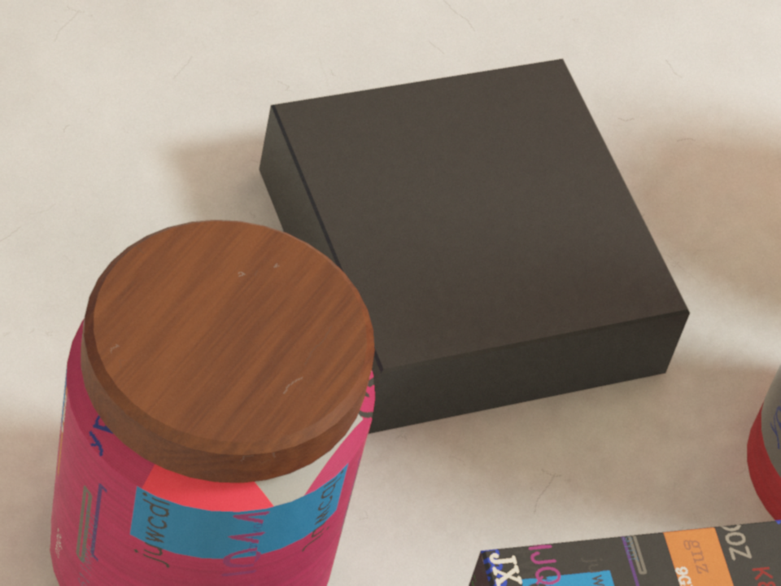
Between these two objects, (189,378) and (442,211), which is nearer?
(189,378)

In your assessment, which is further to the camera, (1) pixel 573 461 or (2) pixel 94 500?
(1) pixel 573 461

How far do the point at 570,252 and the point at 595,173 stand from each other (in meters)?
0.030

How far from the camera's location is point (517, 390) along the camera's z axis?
689 mm

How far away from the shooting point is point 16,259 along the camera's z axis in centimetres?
69.9

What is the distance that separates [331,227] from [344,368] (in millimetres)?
116

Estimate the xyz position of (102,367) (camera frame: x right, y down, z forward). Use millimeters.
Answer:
(-62, 16, 564)

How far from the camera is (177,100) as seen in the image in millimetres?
742

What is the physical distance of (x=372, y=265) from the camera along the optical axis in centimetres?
67.9

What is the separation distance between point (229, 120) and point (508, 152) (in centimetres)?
8.4

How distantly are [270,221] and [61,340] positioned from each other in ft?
0.235

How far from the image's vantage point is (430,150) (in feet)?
2.318

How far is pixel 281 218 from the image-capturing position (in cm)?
71.8

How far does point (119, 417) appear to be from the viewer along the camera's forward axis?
0.563 metres

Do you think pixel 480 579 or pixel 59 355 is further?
pixel 59 355

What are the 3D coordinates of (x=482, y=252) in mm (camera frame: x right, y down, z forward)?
(24, -11, 688)

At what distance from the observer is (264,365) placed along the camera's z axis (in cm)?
57.1
